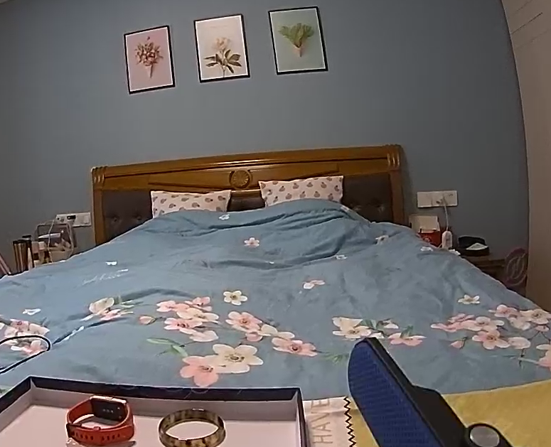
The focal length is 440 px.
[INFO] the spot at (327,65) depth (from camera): 7.9 feet
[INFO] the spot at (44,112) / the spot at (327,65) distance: 6.0 feet
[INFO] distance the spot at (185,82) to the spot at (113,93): 1.5 feet
